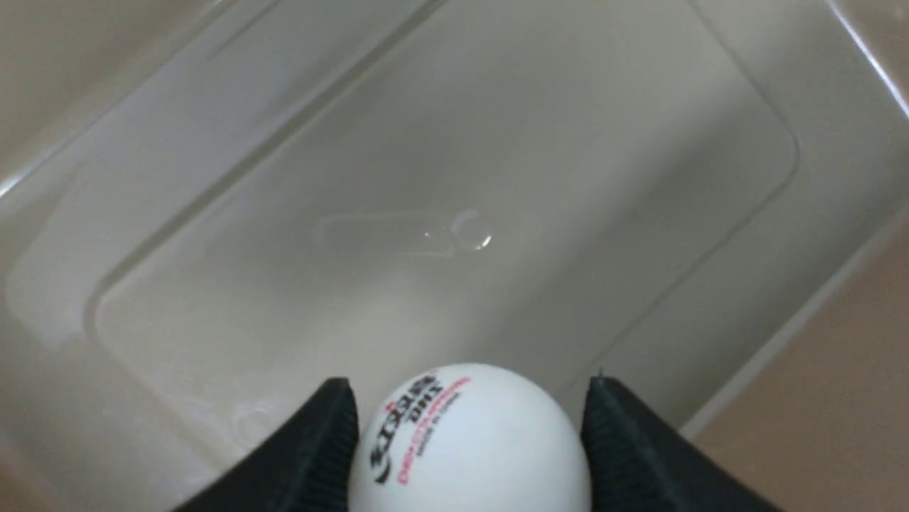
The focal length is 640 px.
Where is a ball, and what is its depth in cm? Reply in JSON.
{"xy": [469, 446], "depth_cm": 8.9}
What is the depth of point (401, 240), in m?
0.16
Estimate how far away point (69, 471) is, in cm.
15.0
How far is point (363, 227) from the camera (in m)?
0.16
